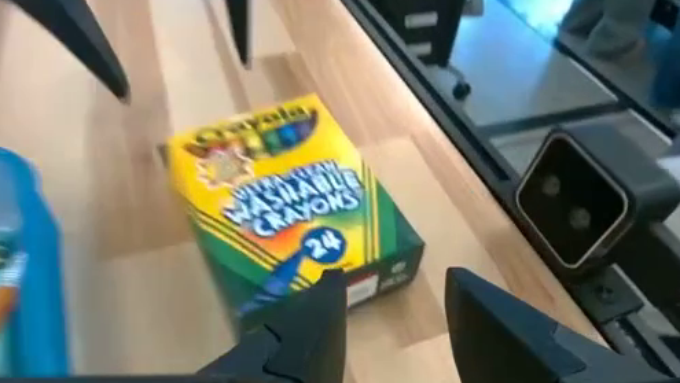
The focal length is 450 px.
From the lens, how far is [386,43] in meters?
0.316

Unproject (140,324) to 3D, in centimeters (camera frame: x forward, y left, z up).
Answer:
(16.6, 7.4, -5.0)

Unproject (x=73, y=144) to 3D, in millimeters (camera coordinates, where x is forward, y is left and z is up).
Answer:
(231, 136, 24)

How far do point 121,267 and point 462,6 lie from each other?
55.0 cm

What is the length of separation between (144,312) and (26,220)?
51 millimetres

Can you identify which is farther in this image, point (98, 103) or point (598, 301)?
point (98, 103)

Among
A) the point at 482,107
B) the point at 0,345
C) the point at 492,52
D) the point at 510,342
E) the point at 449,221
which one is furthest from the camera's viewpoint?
the point at 492,52

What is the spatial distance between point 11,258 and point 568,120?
192.5cm

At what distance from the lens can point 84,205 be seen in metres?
0.205

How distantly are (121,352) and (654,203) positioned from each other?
194 mm

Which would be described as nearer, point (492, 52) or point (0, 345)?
point (0, 345)

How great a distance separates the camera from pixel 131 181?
0.707ft

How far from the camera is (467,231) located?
0.666ft

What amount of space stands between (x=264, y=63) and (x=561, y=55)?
2216mm

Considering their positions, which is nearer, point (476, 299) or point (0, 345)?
point (476, 299)

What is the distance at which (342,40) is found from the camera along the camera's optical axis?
315 mm

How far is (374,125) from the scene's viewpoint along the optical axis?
252 millimetres

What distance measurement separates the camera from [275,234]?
0.159 metres

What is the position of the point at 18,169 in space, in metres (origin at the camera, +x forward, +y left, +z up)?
(0.165, 0.117, 0.008)

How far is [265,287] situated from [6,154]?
11.1cm

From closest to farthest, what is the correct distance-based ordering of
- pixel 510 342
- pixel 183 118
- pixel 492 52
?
pixel 510 342, pixel 183 118, pixel 492 52

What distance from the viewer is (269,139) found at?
19.0cm

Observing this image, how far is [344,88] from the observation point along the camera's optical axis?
0.905 ft
